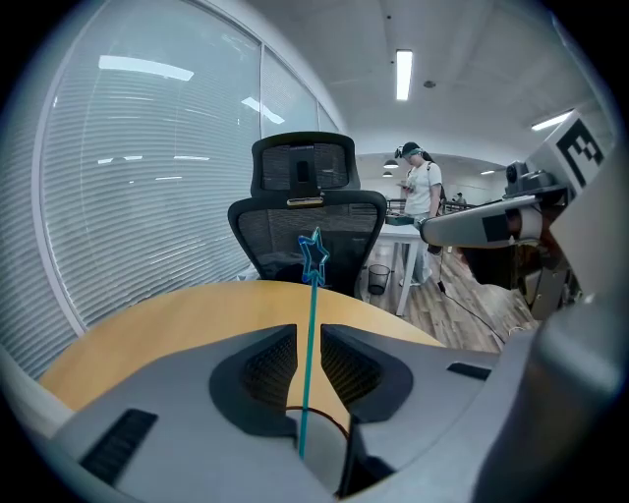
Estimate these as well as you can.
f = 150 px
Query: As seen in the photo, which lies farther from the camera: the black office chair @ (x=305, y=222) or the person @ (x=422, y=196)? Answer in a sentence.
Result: In terms of distance to the camera, between the black office chair @ (x=305, y=222) and the person @ (x=422, y=196) the larger belongs to the person.
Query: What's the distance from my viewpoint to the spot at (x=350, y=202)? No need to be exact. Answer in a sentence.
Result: The distance between the lens and the spot at (x=350, y=202) is 0.4 m.
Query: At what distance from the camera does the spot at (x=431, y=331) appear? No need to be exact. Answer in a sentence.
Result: The depth of the spot at (x=431, y=331) is 1.0 m.
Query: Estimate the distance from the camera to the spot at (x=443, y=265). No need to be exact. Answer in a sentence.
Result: The camera is separated from the spot at (x=443, y=265) by 2.0 m.
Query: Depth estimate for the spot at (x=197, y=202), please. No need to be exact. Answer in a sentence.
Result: Seen from the camera, the spot at (x=197, y=202) lies at a depth of 0.6 m.
